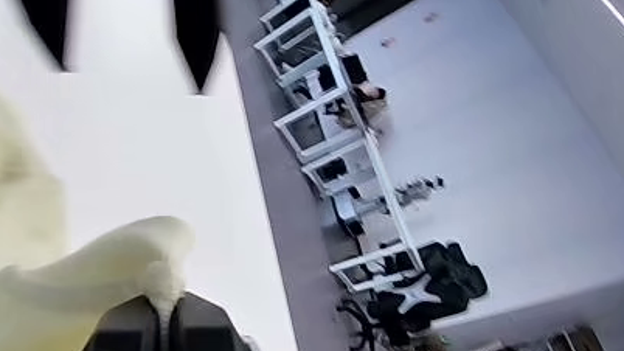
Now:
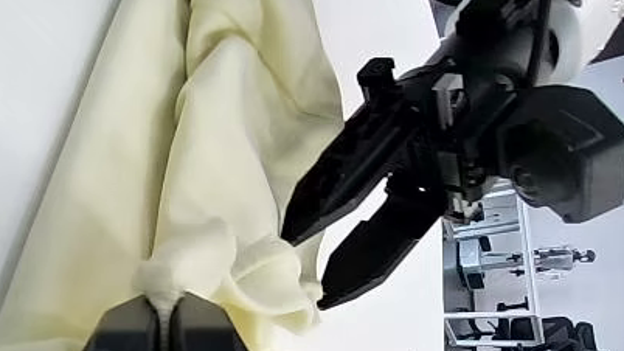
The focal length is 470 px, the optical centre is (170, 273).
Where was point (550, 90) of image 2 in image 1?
moved
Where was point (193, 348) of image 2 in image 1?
on the gripper
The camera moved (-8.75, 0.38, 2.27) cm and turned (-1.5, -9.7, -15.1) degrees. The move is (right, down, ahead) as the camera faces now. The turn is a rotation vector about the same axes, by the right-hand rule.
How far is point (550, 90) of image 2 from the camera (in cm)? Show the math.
Same point in image 1: it moved, so can't triangulate
Depth by eye ≈ 20.2 cm
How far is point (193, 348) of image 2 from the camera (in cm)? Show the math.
Same point in image 1: it moves with the camera, so can't triangulate
Depth by eye ≈ 7.0 cm
